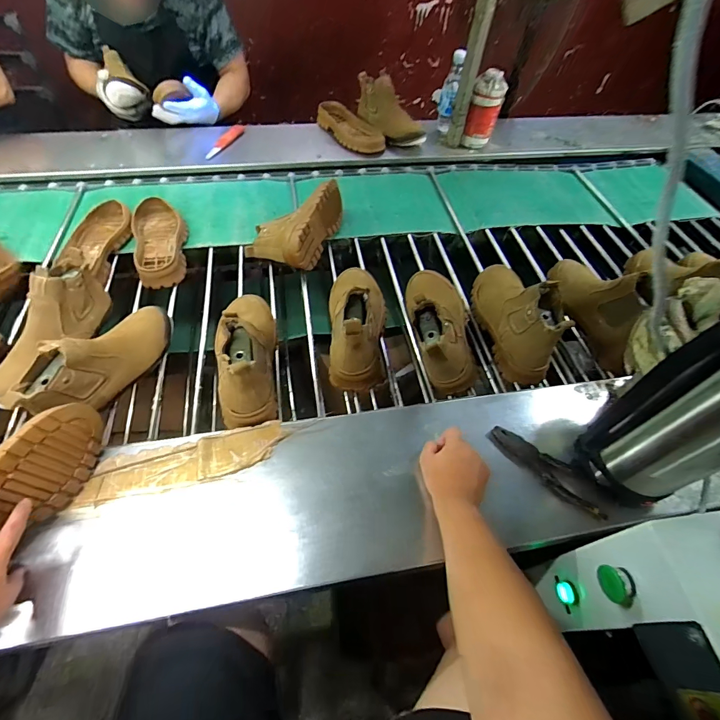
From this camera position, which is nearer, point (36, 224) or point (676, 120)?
point (36, 224)

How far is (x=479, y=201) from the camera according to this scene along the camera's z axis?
3.815 ft

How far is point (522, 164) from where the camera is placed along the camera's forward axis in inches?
50.86

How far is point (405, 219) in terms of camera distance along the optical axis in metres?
1.06

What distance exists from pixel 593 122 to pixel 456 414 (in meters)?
1.41

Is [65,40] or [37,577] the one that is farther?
[65,40]

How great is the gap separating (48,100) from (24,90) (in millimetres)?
81

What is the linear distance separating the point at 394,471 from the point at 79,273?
2.182 feet

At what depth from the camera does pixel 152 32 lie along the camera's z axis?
50.47 inches

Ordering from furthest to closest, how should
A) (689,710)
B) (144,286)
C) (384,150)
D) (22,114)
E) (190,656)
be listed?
(22,114), (384,150), (144,286), (190,656), (689,710)

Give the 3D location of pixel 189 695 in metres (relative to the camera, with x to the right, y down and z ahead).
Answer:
(-0.202, 0.397, 0.458)

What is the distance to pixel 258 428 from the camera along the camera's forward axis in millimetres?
619

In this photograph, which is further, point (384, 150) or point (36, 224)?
point (384, 150)

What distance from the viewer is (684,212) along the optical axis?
1219 millimetres

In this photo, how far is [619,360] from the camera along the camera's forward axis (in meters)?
0.73

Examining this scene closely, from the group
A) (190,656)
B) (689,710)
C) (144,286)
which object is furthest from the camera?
(144,286)

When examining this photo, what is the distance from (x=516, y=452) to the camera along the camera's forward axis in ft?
1.99

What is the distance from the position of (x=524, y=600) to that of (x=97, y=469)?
58.1 cm

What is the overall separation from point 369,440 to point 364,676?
791mm

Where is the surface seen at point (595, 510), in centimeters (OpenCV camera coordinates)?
(33.7, 21.6, 55.3)

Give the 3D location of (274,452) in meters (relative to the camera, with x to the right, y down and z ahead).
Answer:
(-0.133, 0.144, 0.600)

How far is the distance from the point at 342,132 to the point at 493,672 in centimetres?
136.8

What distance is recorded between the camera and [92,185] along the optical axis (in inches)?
43.46
